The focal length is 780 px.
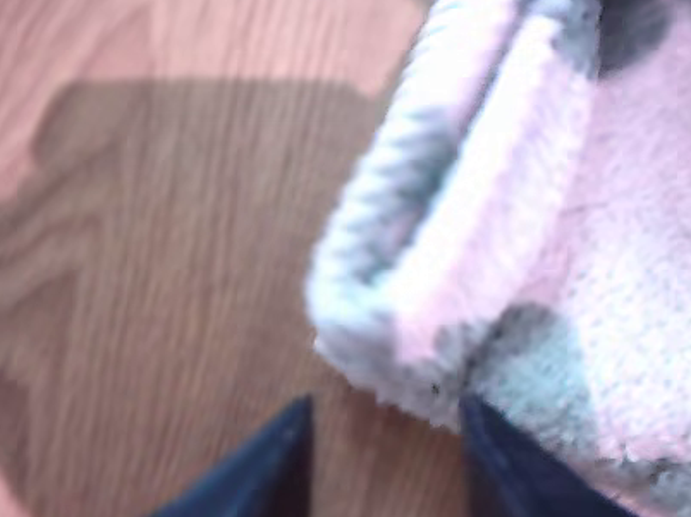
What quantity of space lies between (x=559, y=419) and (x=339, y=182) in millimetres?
78

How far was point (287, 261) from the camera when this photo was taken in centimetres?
19.5

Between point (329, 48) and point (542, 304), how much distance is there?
0.087 m

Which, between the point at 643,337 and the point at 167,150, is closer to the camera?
the point at 643,337

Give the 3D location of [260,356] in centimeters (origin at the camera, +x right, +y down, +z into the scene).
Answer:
(-2.1, 2.4, 19.3)

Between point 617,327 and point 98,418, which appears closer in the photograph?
point 617,327

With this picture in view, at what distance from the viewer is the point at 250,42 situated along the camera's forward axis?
0.665ft

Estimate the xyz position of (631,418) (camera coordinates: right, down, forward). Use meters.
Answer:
(0.058, 0.032, 0.158)

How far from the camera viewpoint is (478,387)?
0.161 m

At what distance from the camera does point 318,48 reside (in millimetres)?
201

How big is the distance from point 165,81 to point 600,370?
0.423ft

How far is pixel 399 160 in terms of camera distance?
0.155m

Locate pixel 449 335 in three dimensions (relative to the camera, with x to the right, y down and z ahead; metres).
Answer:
(0.021, 0.015, 0.154)

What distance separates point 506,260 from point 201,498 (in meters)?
0.086

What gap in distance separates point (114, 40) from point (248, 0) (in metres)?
0.037

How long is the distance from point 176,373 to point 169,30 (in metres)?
0.090

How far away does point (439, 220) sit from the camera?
0.152 meters

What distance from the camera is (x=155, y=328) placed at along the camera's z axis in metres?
0.197

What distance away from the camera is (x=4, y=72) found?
0.685 ft

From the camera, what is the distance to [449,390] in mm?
161

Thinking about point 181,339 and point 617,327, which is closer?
point 617,327
